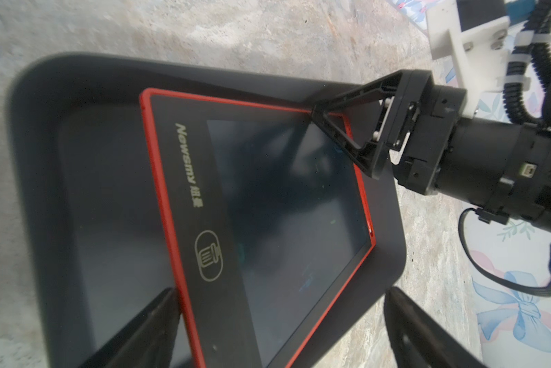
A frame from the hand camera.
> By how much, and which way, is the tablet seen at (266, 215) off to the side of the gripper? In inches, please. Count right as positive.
-0.5
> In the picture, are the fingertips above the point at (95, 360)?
yes
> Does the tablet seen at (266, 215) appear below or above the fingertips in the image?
above
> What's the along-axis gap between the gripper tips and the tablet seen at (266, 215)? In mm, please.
66
